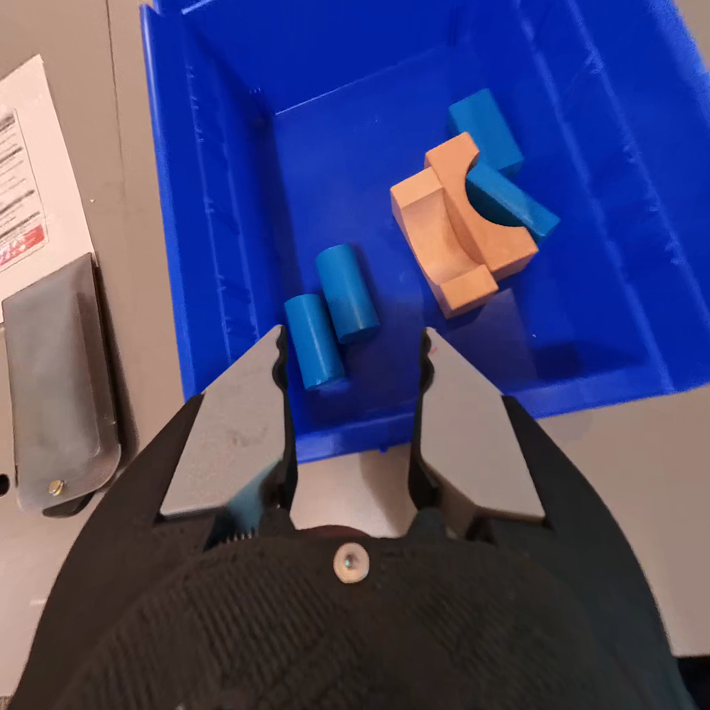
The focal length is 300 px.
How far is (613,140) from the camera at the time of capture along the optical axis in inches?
5.27

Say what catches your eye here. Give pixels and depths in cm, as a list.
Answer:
- blue bin (230, 230): 18.2 cm
- paper sheet (23, 169): 31.5 cm

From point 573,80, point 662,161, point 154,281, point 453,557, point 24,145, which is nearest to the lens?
point 453,557

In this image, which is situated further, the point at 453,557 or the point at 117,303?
the point at 117,303

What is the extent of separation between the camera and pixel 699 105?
10.3cm

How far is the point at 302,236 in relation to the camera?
23.8 cm

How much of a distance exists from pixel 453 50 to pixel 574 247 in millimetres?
191

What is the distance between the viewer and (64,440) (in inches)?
9.69

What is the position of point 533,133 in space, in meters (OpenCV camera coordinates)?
(0.109, -0.136, 0.182)

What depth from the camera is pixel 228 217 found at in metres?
0.18

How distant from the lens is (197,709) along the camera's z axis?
0.04 meters

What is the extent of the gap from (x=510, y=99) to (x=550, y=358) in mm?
174

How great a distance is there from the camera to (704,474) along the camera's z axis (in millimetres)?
170

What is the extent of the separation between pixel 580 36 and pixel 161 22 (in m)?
0.22

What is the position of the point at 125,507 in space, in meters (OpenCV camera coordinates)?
(-0.047, 0.031, 0.061)

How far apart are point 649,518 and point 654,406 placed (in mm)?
65

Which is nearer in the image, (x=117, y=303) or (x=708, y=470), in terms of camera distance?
(x=708, y=470)

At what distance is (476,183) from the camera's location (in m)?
0.18
